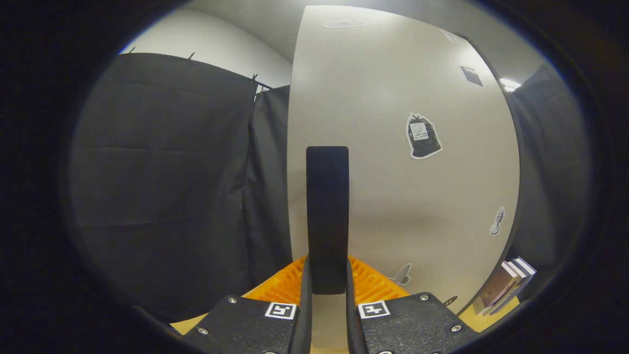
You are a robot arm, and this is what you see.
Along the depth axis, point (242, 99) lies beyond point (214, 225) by 26.4 cm.
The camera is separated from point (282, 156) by 102.9 cm.
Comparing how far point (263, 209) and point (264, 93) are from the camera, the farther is point (264, 93).
